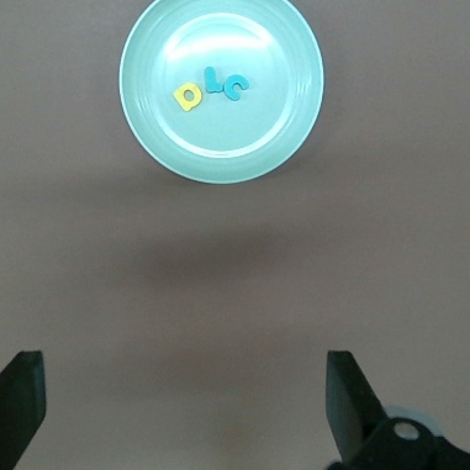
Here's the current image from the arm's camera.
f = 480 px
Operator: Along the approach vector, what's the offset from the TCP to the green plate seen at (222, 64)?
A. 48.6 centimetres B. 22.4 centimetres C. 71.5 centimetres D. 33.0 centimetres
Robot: D
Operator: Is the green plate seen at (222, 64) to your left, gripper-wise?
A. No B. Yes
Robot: A
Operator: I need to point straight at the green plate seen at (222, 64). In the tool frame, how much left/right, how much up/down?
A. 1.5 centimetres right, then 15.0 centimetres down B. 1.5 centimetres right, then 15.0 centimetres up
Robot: B
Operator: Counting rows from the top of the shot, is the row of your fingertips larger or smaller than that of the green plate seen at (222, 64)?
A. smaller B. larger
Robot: B
